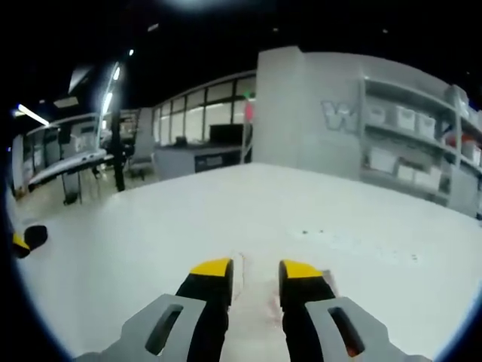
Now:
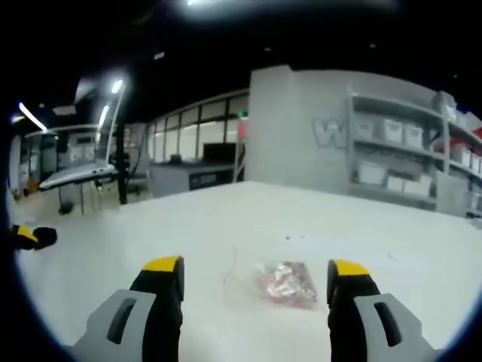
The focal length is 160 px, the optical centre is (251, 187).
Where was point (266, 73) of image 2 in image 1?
[274, 54]
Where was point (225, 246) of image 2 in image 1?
[227, 242]
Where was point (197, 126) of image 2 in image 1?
[203, 108]
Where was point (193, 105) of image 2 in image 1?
[199, 88]
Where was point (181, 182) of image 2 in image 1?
[187, 164]
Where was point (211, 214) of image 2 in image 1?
[213, 201]
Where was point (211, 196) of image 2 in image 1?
[215, 179]
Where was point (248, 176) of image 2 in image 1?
[255, 158]
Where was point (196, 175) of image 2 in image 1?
[202, 157]
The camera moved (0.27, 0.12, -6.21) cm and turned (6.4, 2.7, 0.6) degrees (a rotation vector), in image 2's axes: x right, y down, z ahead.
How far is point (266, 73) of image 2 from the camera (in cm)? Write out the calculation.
Same point in image 1: (274, 54)
Lens distortion: too large to triangulate
Depth ≈ 270.7 cm
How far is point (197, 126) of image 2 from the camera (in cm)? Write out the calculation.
Same point in image 1: (203, 108)
Lens distortion: too large to triangulate
Depth ≈ 417.0 cm
